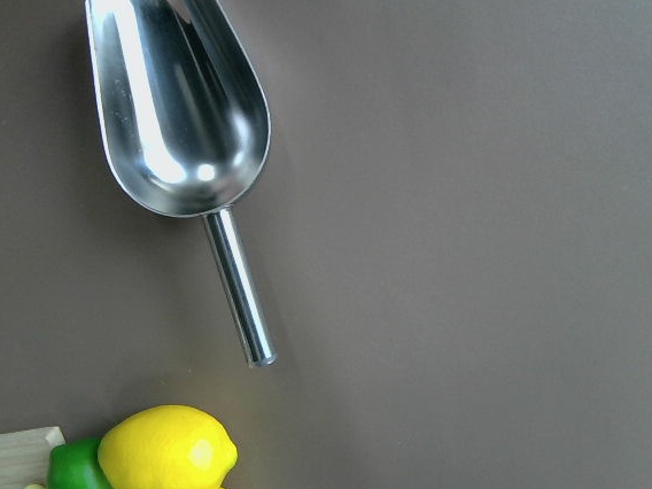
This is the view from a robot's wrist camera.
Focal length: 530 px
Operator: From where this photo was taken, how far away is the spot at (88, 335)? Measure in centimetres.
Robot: about 37.8 cm
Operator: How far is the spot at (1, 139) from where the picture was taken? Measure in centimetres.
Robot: about 34.7 cm
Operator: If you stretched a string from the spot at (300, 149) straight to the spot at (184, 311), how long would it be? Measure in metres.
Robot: about 0.139 m
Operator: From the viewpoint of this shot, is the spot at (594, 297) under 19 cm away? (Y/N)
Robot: N
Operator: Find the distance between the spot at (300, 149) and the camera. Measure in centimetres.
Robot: about 33.9 cm
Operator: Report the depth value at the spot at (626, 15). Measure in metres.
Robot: about 0.310 m
